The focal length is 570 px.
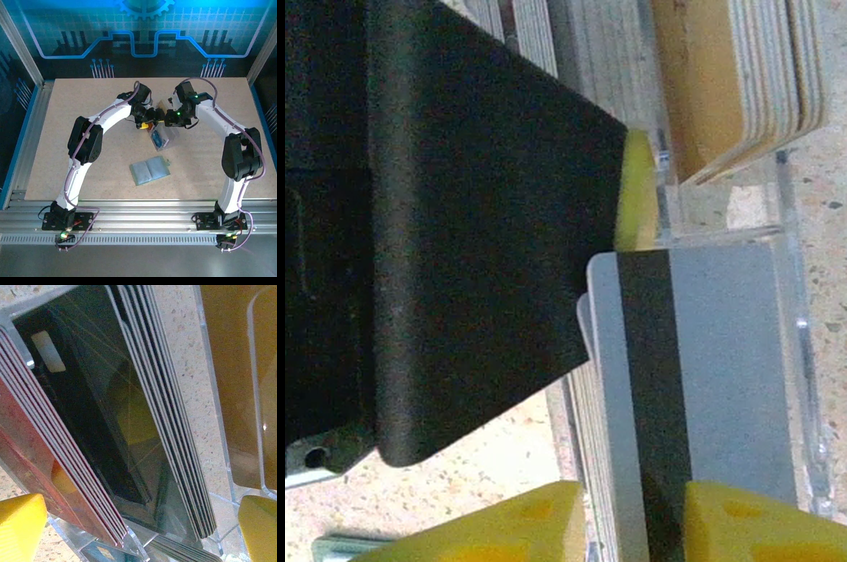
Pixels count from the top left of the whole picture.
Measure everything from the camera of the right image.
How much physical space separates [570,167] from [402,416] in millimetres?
40

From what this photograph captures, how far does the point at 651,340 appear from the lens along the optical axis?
0.294 ft

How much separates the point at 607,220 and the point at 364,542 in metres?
0.255

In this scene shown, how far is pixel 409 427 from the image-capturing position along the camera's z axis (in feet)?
0.248

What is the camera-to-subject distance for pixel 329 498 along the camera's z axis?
286 mm

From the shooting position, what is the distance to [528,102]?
0.238 feet

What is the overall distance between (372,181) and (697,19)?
53 millimetres

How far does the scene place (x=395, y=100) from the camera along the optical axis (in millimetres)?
65

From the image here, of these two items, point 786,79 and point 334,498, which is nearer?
point 786,79

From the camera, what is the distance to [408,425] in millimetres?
75

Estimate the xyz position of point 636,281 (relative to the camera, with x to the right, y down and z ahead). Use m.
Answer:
(0.011, 0.000, 0.087)

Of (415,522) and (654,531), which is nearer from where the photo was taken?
(654,531)

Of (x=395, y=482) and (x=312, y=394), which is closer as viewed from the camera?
(x=312, y=394)

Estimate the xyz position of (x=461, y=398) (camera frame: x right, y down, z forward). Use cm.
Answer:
(-1.4, 1.6, 7.8)

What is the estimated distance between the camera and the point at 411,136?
0.066 m

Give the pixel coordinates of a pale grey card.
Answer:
[731,364]

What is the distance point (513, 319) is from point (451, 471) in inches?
7.57

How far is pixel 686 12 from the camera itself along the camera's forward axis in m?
0.089
